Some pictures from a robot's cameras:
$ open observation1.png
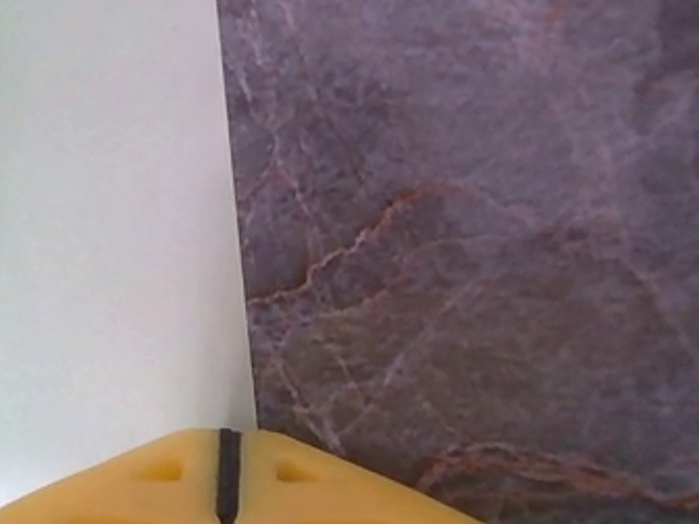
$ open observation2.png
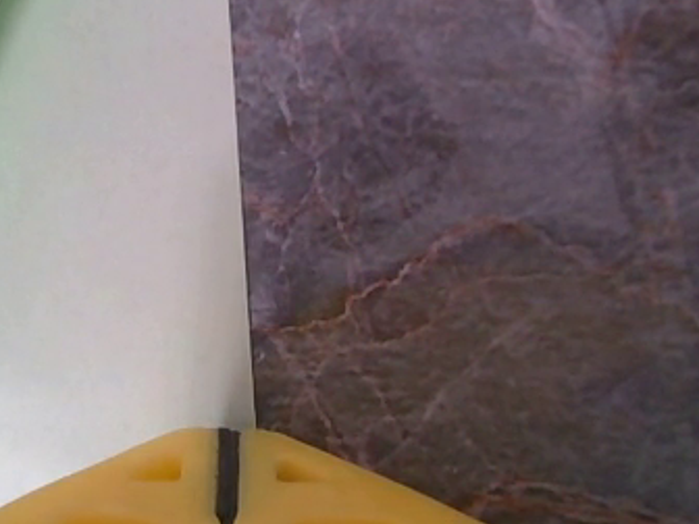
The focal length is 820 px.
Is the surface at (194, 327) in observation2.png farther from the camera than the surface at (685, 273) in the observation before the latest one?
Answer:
yes
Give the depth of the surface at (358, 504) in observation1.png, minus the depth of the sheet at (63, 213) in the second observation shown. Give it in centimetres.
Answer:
-2.0 cm
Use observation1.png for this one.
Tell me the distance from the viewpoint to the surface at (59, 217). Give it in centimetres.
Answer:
approx. 9.0 cm
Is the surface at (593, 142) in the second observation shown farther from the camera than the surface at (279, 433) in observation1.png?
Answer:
no
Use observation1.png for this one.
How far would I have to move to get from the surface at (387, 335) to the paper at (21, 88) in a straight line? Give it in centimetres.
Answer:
approx. 4.9 cm
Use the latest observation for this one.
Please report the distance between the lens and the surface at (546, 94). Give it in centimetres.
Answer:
approx. 7.2 cm
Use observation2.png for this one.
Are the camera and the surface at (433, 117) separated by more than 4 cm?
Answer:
yes
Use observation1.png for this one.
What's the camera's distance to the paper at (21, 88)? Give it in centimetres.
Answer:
approx. 8.7 cm
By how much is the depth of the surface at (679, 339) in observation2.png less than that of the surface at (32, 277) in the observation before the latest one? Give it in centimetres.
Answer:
2.1 cm
